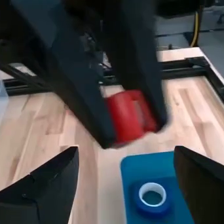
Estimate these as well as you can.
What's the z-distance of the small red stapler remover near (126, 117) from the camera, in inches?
2.9 in
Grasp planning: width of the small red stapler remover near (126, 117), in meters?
0.014 m
